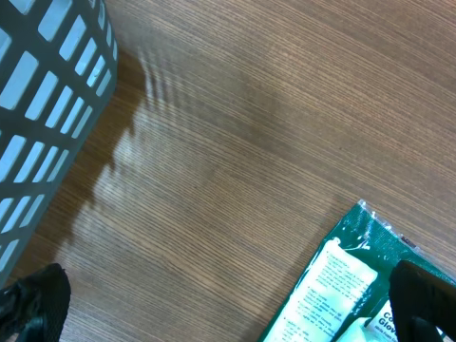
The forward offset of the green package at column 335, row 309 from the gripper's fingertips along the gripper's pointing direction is 11.7 cm.
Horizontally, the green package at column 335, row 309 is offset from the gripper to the right.
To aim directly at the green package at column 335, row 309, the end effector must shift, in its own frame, down.
